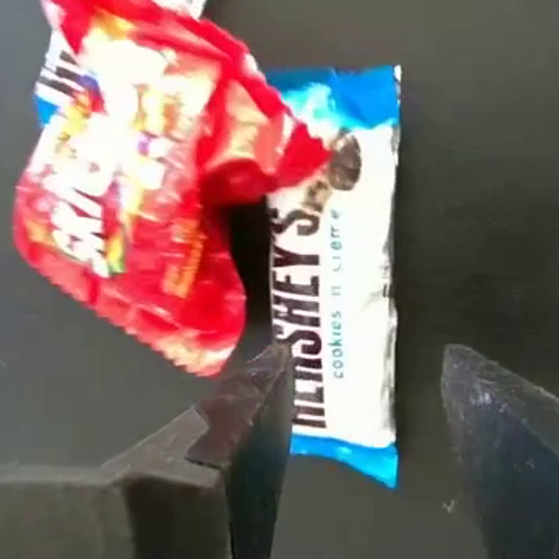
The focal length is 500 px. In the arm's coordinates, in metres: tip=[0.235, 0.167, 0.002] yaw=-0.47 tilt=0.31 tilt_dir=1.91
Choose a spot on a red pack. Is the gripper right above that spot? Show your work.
Red pack: at (131, 202)
Going straight down, the gripper lands at: (378, 363)
Offset right in the picture ≈ -0.050 m
Offset up in the picture ≈ 0.036 m
Picture right, in the arm's axes = (cos(yaw), sin(yaw)) = (cos(-0.47), sin(-0.47)) = (0.892, -0.453)
Picture up, in the arm's axes = (-sin(yaw), cos(yaw)) = (0.453, 0.892)
Move = offset right × picture right + offset up × picture up = -0.050 × (0.892, -0.453) + 0.036 × (0.453, 0.892) = (-0.028, 0.055) m
New position = tip + move = (0.235, 0.167) + (-0.028, 0.055) = (0.207, 0.222) m
Distance to move = √((-0.028)² + 0.055²) = 0.062 m
Lined up (within 0.02 m)? 0.062 ≥ 0.02, so no
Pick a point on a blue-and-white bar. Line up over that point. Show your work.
Blue-and-white bar: at (340, 266)
Going straight down, the gripper lands at: (378, 363)
Offset right in the picture ≈ -0.008 m
Offset up in the picture ≈ 0.022 m
Picture right, in the arm's axes = (cos(yaw), sin(yaw)) = (cos(-0.47), sin(-0.47)) = (0.892, -0.453)
Picture up, in the arm's axes = (-sin(yaw), cos(yaw)) = (0.453, 0.892)
Move = offset right × picture right + offset up × picture up = -0.008 × (0.892, -0.453) + 0.022 × (0.453, 0.892) = (0.003, 0.023) m
New position = tip + move = (0.235, 0.167) + (0.003, 0.023) = (0.238, 0.190) m
Distance to move = √(0.003² + 0.023²) = 0.023 m
Lined up before moving (within 0.02 m)? 0.023 ≥ 0.02, so no
